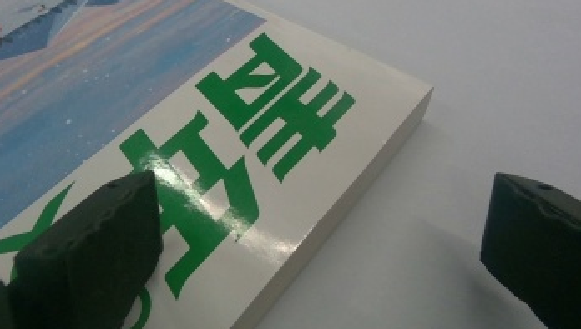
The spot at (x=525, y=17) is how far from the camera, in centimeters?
Around 16.4 centimeters.
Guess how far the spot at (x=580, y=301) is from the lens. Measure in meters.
Around 0.063 meters.
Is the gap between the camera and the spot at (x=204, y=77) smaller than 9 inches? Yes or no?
Yes.
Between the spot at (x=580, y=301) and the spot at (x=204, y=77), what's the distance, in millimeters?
Around 122 millimeters.
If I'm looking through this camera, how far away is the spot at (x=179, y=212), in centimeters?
Around 10.3 centimeters.
